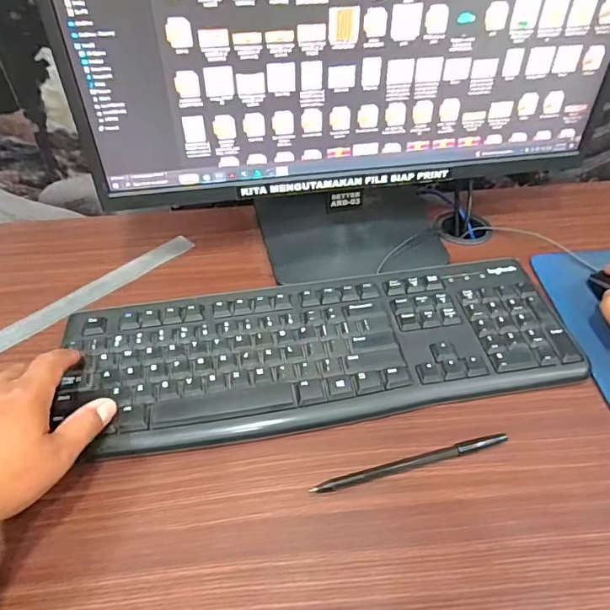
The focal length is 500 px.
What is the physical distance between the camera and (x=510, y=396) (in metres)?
0.396

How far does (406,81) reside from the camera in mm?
447

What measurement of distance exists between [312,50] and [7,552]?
0.438 metres

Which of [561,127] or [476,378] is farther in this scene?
[561,127]

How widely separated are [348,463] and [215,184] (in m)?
0.288

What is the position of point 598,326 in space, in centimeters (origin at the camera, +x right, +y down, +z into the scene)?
(26.8, 2.0, 45.3)

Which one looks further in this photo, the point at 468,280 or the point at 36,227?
the point at 36,227

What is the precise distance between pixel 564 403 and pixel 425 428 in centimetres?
11.6

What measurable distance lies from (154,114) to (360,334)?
0.262 meters

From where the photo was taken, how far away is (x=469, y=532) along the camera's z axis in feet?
1.078

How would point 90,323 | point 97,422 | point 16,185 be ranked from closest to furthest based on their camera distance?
point 97,422
point 90,323
point 16,185

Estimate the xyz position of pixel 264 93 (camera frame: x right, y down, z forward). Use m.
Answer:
(-0.035, -0.185, 0.433)

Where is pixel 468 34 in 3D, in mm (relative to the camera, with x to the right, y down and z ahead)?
(141, -233, 427)

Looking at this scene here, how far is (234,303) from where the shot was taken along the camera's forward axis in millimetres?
461

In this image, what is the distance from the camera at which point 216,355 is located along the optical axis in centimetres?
41.8

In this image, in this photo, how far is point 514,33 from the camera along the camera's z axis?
0.435m

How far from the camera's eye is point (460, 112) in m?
0.477

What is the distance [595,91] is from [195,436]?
19.22 inches

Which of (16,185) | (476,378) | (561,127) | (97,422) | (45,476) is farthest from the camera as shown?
(16,185)

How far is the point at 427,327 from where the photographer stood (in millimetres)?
438

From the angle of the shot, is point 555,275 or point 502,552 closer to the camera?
point 502,552

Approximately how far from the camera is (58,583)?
0.314m

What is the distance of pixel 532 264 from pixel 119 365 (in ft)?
1.381
